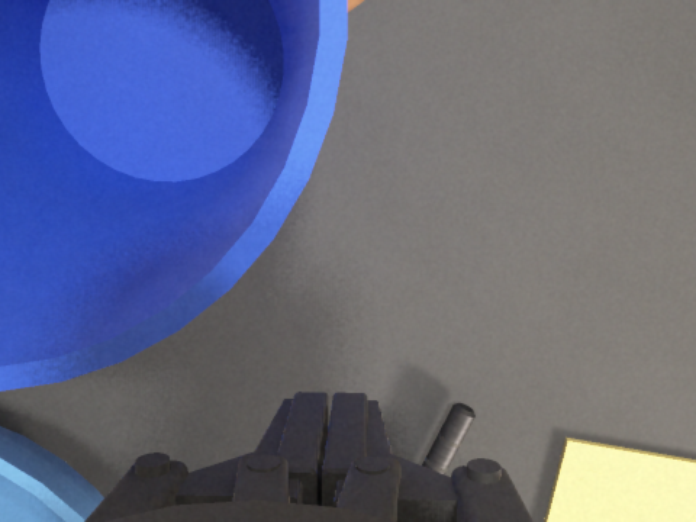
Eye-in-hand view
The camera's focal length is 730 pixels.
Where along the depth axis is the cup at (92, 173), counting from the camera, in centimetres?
approximately 16.9 cm
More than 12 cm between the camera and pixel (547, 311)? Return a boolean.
true
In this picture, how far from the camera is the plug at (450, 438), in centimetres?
approximately 18.5 cm
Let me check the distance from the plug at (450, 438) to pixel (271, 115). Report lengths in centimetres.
approximately 9.2 cm
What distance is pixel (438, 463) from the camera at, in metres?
approximately 0.187 m
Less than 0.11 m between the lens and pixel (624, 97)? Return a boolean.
false
